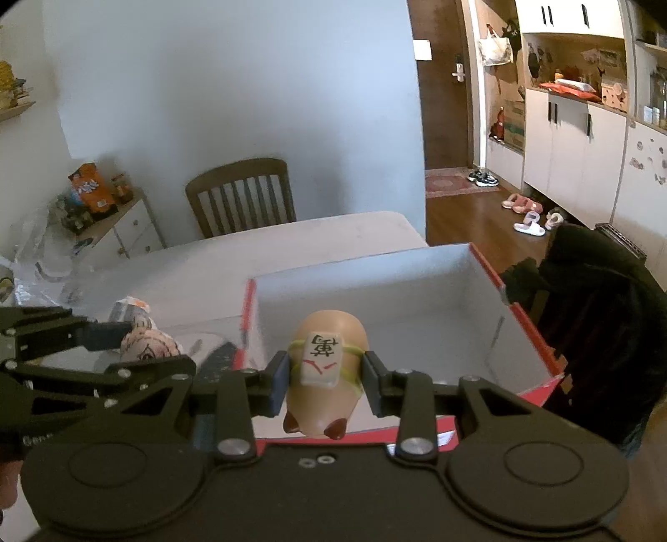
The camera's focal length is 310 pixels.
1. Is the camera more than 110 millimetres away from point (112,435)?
no
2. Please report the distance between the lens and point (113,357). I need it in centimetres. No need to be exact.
45 centimetres
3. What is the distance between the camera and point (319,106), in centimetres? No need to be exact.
110 centimetres
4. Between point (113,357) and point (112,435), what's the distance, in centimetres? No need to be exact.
52 centimetres
